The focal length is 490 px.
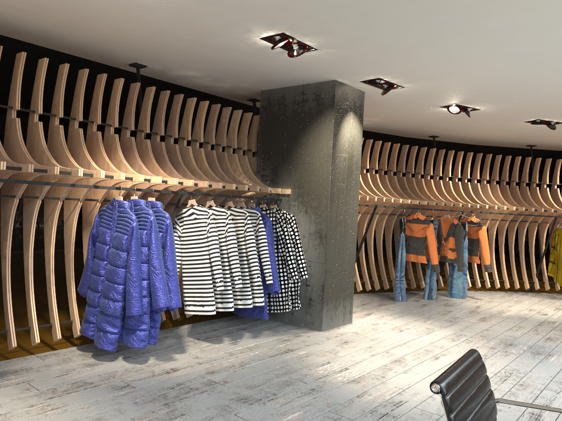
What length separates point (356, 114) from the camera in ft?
18.8

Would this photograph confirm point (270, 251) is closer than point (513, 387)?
No

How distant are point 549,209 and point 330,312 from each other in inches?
202

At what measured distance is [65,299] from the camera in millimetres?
6336

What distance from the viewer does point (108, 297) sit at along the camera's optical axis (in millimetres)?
3996

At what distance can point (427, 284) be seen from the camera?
25.1 ft

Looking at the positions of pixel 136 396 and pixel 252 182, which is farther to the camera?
pixel 252 182

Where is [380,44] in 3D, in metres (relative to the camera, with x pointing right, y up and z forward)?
(0.84, 1.34, 4.15)

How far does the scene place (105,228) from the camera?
4132mm

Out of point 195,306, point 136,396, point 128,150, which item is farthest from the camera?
point 128,150

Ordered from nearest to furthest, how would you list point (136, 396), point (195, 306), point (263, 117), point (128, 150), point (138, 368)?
point (136, 396), point (138, 368), point (195, 306), point (128, 150), point (263, 117)

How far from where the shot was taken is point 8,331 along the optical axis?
396 cm

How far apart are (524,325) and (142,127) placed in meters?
5.25

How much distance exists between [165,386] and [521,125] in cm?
642

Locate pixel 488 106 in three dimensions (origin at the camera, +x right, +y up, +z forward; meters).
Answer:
(2.66, 1.23, 6.22)

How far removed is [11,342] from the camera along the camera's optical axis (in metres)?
3.91

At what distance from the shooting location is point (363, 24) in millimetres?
3714

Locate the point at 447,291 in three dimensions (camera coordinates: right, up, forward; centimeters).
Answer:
(294, -158, 863)

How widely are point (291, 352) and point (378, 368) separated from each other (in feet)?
2.65

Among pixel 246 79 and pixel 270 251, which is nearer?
pixel 270 251

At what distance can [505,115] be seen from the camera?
677 cm

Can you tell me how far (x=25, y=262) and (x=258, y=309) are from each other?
231cm

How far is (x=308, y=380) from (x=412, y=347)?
156 centimetres
